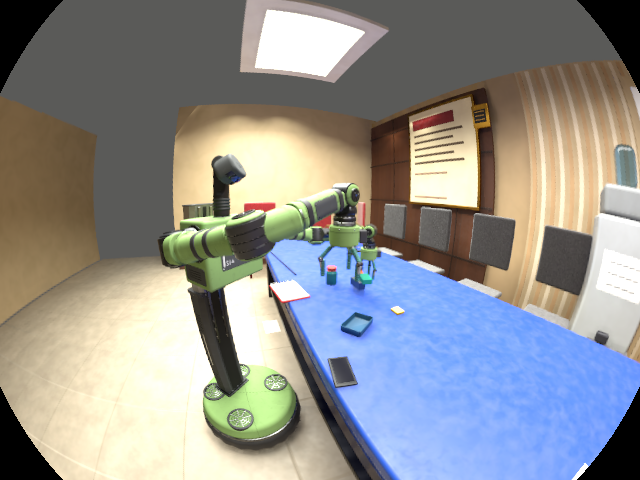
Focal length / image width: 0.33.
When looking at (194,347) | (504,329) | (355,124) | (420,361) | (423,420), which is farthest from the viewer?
(355,124)

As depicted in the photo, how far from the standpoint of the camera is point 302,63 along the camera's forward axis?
204.7cm

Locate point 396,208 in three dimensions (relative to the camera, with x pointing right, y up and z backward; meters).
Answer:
(1.099, 0.453, -2.891)

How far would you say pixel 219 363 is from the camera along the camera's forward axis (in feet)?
2.722

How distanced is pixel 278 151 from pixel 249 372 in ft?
11.788

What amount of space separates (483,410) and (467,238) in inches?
99.94

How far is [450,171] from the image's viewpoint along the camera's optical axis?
7.841 ft

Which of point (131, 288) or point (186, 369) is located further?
point (131, 288)

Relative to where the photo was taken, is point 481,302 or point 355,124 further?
point 355,124

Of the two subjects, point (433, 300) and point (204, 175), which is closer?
point (433, 300)

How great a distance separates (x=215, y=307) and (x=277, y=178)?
3295 mm

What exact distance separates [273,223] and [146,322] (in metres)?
2.427

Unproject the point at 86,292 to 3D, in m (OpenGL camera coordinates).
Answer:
(-3.812, -0.857, -1.849)

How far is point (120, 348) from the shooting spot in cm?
116.1

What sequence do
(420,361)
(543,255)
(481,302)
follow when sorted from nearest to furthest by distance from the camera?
1. (420,361)
2. (481,302)
3. (543,255)

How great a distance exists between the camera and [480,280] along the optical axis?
2.116m

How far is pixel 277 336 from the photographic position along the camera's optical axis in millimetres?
1817

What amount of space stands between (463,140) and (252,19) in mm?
2791

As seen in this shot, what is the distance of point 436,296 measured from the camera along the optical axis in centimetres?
103.5

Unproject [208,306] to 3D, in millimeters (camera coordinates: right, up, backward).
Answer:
(-470, -280, -779)

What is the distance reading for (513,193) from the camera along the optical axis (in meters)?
1.670

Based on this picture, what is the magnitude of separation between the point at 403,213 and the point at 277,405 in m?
2.651

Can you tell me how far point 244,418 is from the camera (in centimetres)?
73.3
